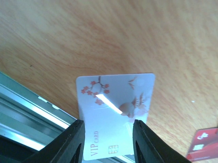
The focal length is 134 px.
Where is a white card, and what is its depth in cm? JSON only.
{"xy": [114, 98], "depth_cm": 9.4}
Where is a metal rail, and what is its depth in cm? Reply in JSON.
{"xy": [27, 108], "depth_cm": 10.4}
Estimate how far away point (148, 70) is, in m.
0.088
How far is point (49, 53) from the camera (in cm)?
7.4
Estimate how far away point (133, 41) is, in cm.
7.8
